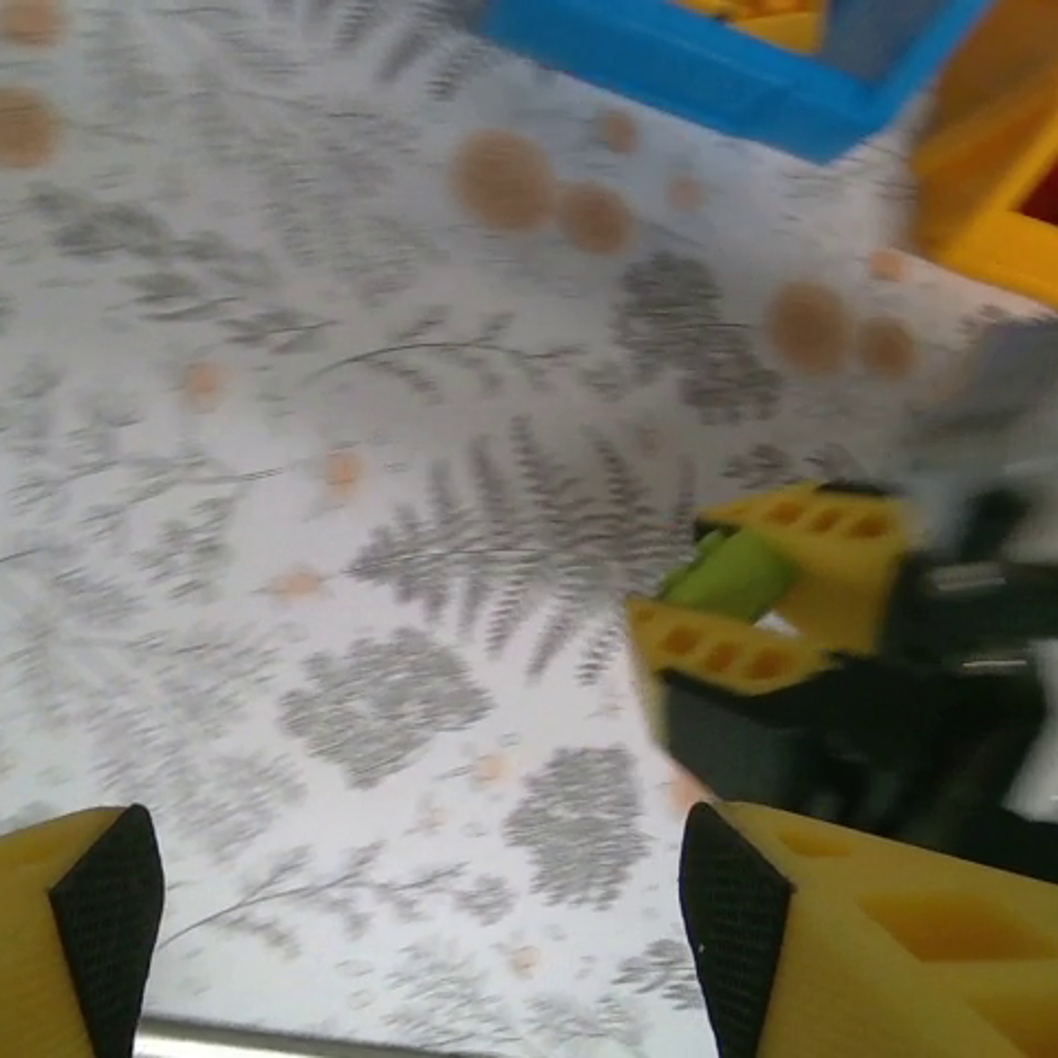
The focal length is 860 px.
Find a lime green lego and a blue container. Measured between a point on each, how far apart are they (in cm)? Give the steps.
Lime green lego: at (737, 574), depth ≈ 22.8 cm
Blue container: at (653, 54), depth ≈ 30.1 cm
Offset in the image plane ≈ 18.0 cm
Depth offset = 30.1 − 22.8 = 7.3 cm
Straight-line distance = √(offset in the image plane² + depth offset²) = √(18.0² + 7.3²) = 19.4 cm
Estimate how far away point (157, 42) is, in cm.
30.2
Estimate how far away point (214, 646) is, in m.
0.295
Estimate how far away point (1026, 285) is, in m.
0.358
